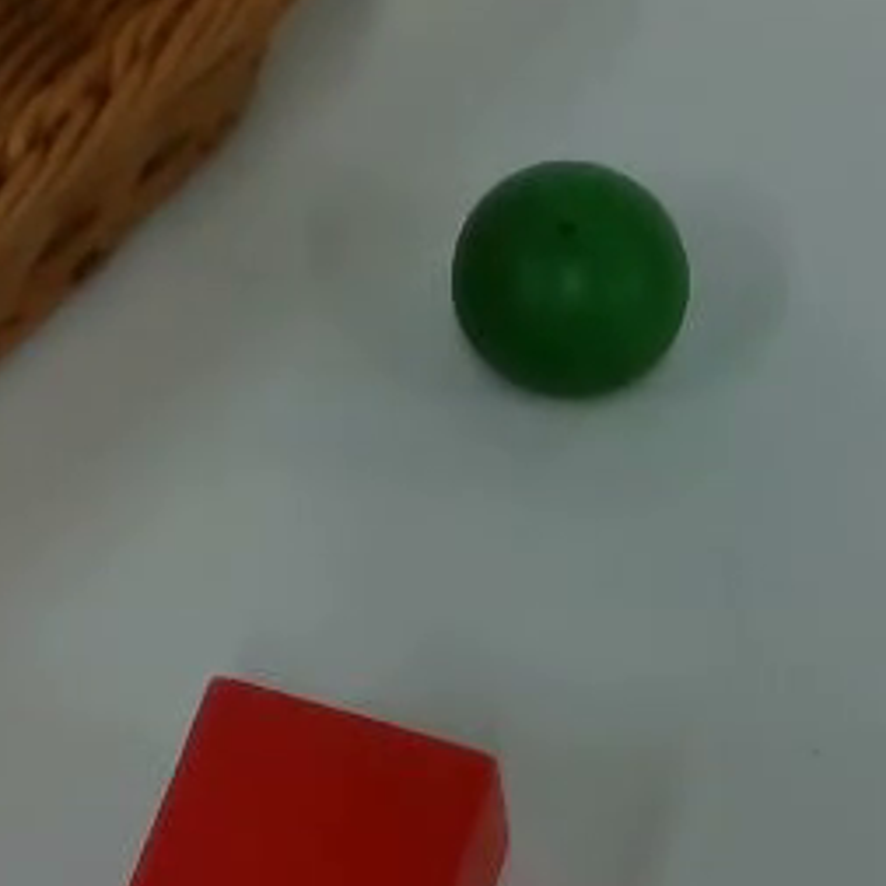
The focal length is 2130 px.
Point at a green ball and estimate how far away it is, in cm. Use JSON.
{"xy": [572, 271], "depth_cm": 38.6}
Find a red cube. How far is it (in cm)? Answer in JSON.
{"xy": [323, 859], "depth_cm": 33.6}
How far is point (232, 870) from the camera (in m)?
0.335
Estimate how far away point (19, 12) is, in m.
0.431
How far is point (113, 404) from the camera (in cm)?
41.9
